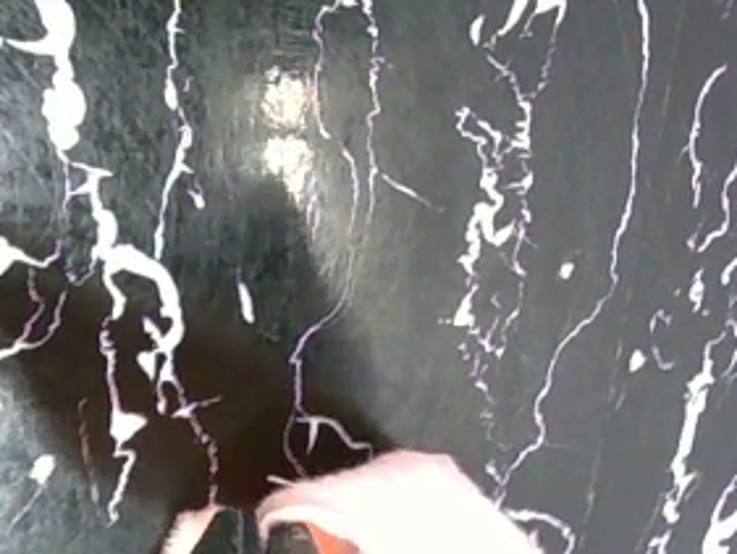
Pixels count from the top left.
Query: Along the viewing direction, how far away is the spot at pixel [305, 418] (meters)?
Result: 0.256 meters.
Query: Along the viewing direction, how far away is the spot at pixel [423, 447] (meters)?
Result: 0.282 meters.
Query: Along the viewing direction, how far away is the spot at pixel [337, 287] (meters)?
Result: 0.251 meters.
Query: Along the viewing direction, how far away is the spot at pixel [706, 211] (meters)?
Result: 0.324 meters.
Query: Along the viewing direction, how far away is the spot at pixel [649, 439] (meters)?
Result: 0.340 meters.
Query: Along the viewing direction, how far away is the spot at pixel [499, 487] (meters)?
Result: 0.304 meters.
